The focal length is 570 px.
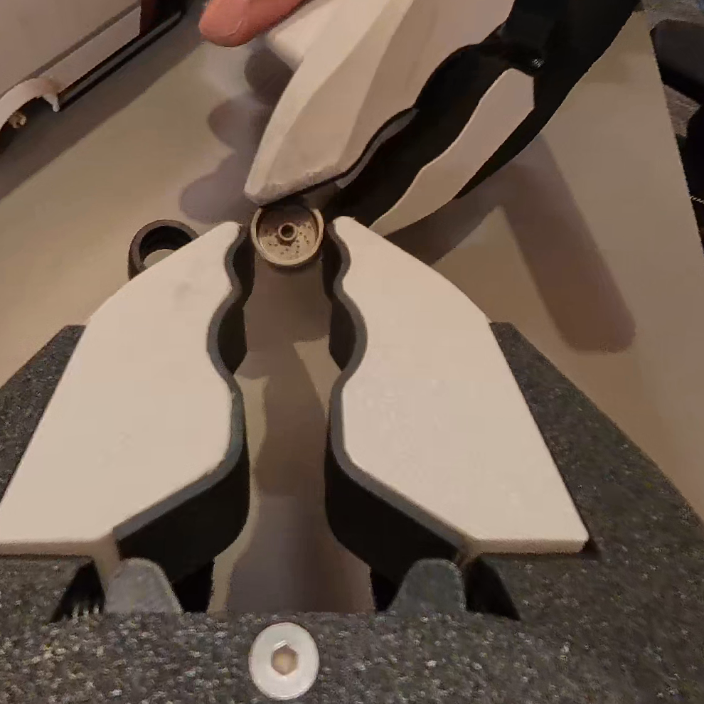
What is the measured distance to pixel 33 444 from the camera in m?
0.072

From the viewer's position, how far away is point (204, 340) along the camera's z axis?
0.089 metres

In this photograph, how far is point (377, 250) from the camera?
112 mm

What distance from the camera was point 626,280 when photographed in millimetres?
257

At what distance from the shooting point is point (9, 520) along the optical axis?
64 mm

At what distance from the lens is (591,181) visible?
26.7 cm

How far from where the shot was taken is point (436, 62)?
131 mm

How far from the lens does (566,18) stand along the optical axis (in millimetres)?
157

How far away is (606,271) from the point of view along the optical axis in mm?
254
